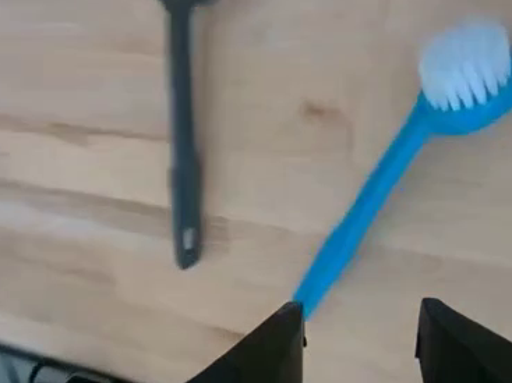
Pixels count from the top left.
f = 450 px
How much should the claw move across and up or down to aim at the blue brush near (x=476, y=80) in cm? Digits only. Count right and up as positive. -> [5.1, 5.3]
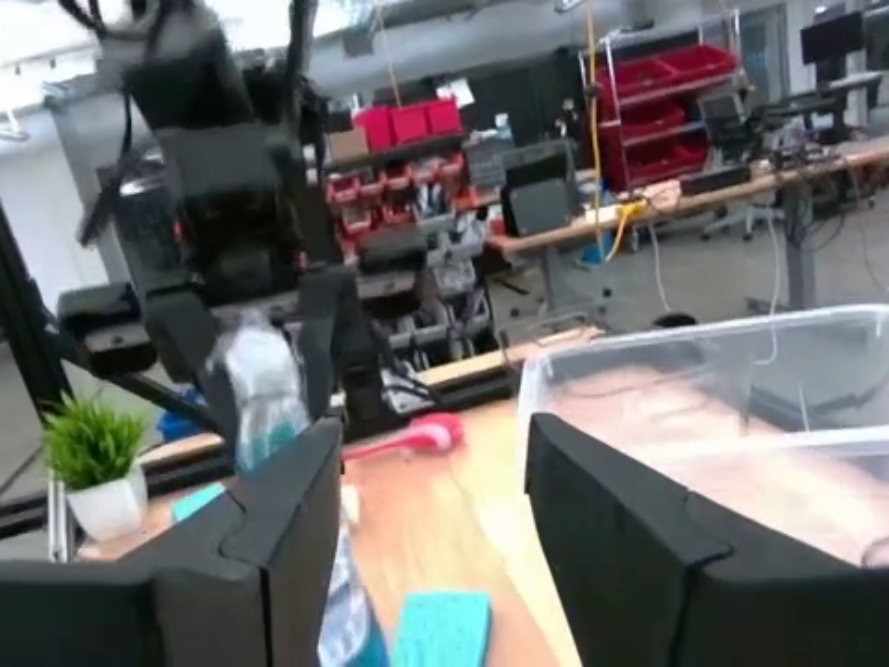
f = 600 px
How much should the claw move across and up or down to aim at the blue sponge near (x=445, y=627) in cm? Digits only. Count right and up as positive. -> [3.9, -27.5]
